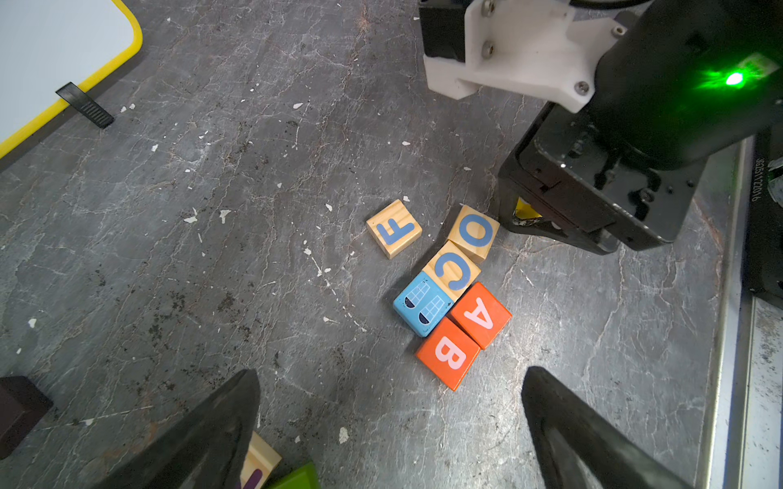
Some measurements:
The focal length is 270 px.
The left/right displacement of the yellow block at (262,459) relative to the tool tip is 70 millimetres to the left.
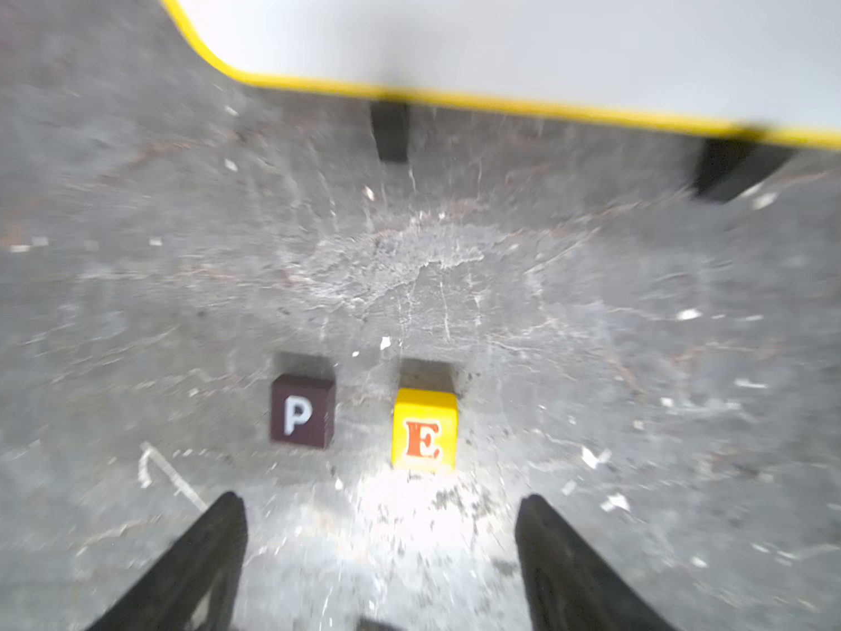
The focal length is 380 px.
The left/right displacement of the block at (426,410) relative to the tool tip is 17 millimetres to the right.
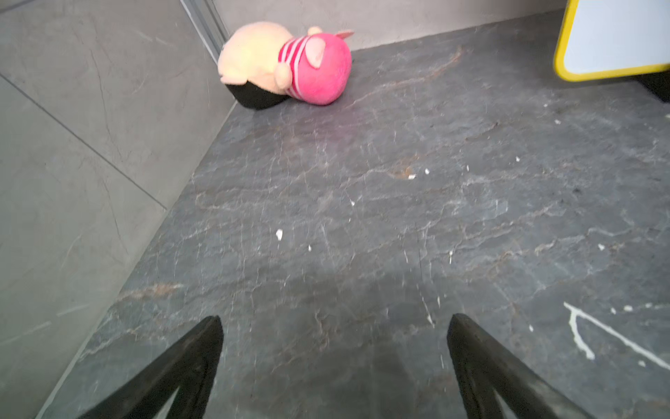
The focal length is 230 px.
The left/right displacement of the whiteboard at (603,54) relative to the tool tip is 229 millimetres to the right.
